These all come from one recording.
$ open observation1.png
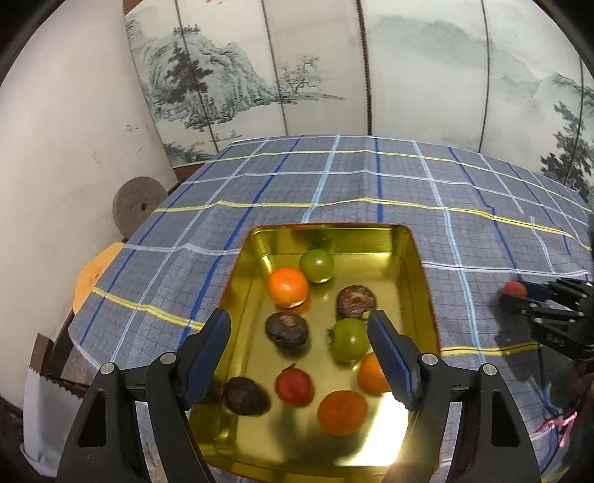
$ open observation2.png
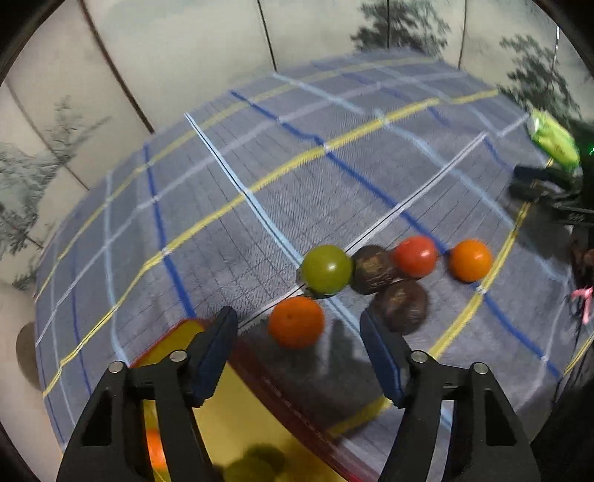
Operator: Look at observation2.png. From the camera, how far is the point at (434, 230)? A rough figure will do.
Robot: 18 centimeters
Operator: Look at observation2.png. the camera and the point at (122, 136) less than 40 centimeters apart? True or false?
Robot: false
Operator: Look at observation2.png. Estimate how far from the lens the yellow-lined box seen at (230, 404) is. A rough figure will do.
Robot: 14 centimeters
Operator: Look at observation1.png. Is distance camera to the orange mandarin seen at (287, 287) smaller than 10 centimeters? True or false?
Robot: false
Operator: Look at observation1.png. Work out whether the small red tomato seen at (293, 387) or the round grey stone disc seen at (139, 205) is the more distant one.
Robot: the round grey stone disc
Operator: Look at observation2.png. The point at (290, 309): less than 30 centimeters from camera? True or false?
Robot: true
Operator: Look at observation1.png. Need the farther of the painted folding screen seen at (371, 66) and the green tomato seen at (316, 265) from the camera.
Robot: the painted folding screen
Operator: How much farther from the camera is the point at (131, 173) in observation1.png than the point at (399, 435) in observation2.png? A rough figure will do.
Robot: 119 centimeters
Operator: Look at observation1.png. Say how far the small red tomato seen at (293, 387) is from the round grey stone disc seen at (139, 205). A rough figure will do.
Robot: 161 centimeters
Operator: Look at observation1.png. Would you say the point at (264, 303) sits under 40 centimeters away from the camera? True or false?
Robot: true
